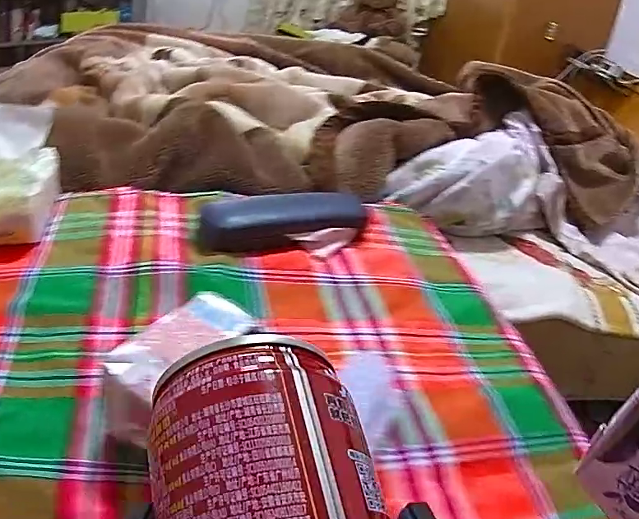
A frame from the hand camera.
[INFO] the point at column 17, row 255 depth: 0.33 meters
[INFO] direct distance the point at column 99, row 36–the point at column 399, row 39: 1.59 meters
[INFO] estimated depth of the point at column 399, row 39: 2.47 meters
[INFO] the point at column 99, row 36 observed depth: 1.38 meters
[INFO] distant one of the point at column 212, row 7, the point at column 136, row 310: the point at column 212, row 7
